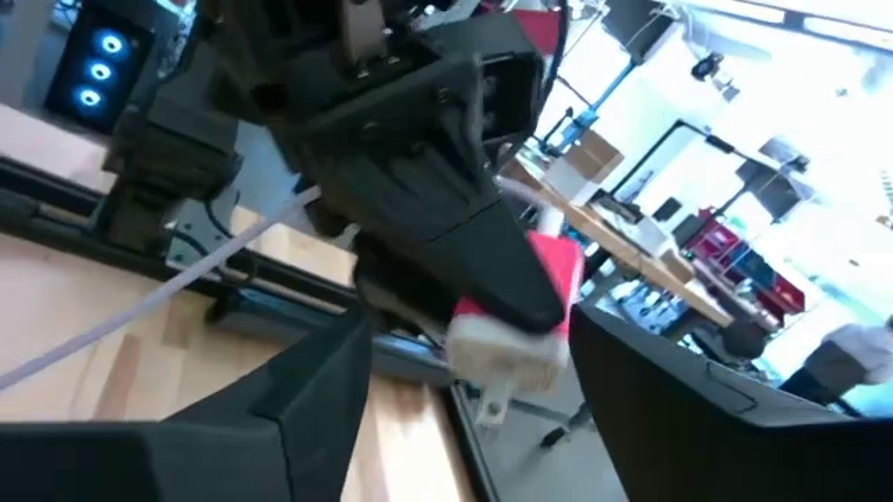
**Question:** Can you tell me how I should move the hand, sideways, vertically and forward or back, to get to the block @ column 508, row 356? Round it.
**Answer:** 1 centimeter to the right / 1 centimeter down / 0 centimeters forward

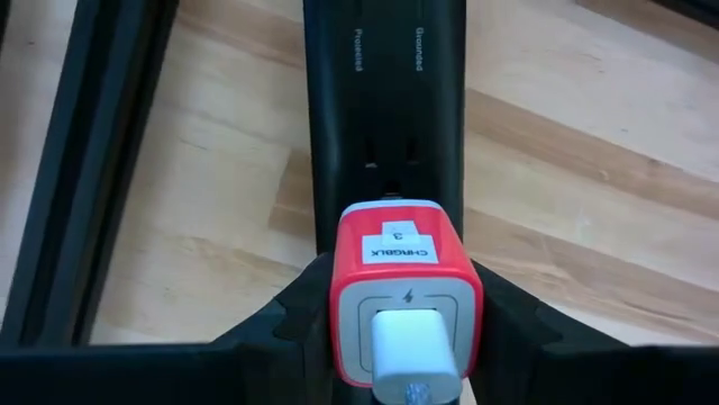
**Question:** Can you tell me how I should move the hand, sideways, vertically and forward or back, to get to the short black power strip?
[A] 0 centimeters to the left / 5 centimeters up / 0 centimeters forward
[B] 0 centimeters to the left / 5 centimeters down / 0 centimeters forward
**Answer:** [A]

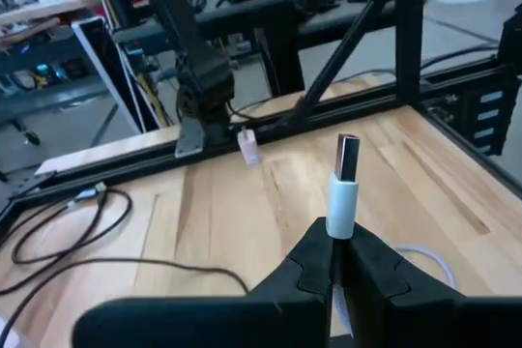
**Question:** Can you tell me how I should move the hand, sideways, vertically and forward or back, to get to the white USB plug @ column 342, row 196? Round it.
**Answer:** 0 centimeters to the right / 2 centimeters up / 1 centimeter back

